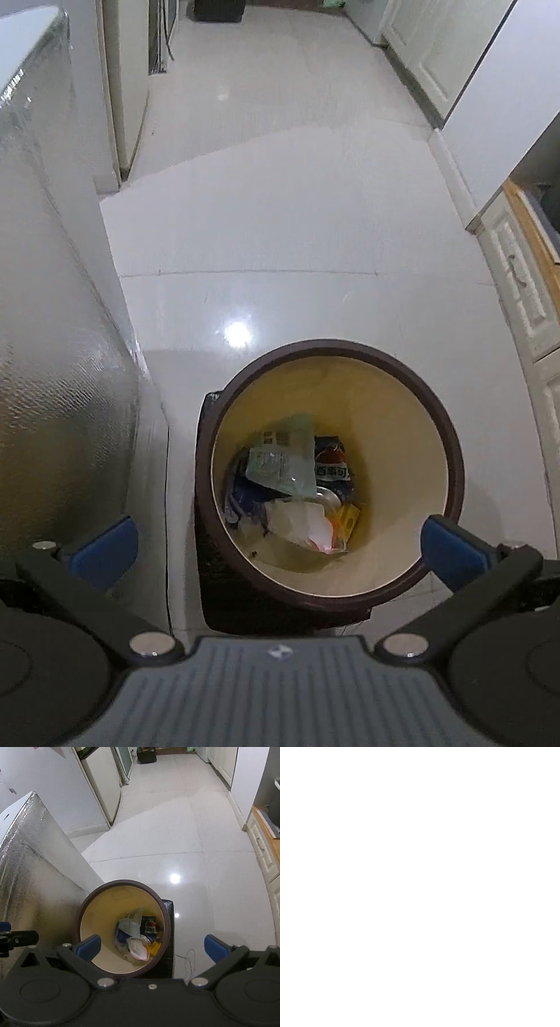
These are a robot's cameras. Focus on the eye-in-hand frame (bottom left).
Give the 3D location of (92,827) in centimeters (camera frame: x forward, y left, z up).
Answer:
(120.1, 39.3, 48.7)

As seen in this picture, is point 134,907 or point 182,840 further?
point 182,840

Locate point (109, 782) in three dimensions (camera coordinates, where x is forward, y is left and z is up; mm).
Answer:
(1100, 272, 853)

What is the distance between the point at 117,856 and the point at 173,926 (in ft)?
2.238

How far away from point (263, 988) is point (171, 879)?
3.035 feet

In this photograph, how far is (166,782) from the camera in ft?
4.630

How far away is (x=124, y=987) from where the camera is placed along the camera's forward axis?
0.052 meters

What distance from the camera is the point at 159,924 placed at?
0.537 meters

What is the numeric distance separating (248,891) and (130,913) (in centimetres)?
73.0

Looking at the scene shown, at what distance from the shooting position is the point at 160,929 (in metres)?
0.532

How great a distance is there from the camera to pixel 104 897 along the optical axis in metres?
0.449

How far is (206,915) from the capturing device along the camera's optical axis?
2.674ft

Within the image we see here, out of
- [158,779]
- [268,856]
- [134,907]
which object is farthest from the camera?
[158,779]

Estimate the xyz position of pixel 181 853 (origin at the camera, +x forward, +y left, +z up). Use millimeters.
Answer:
(1006, -268, 222)

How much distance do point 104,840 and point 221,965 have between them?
1.242m

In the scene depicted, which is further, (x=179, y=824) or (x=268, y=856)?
(x=179, y=824)

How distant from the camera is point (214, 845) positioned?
3.233 feet

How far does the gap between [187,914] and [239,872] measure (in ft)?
1.455

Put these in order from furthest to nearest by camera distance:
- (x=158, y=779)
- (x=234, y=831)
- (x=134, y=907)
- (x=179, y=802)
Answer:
(x=158, y=779) > (x=179, y=802) > (x=234, y=831) > (x=134, y=907)

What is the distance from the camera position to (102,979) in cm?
5.7

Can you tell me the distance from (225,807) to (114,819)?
0.957m

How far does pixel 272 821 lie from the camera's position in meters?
0.672

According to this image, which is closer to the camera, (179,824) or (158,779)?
(179,824)
